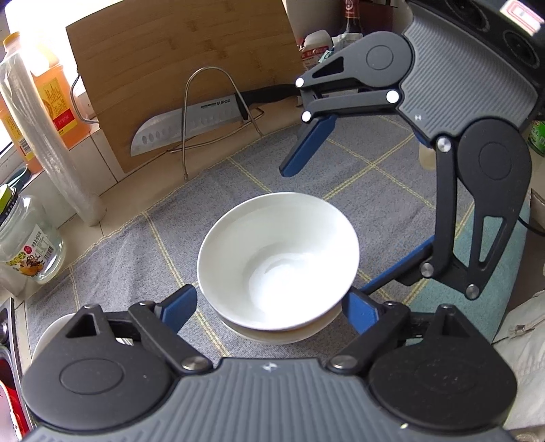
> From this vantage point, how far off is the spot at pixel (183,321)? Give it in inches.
Approximately 4.6in
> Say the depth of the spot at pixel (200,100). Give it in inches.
Approximately 12.9in
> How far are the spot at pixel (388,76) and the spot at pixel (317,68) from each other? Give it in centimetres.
Approximately 5.3cm
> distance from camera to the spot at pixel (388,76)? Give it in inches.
Approximately 4.4in
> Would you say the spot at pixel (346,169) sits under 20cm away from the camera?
Nope
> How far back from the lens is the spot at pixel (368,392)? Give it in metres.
Approximately 0.045m
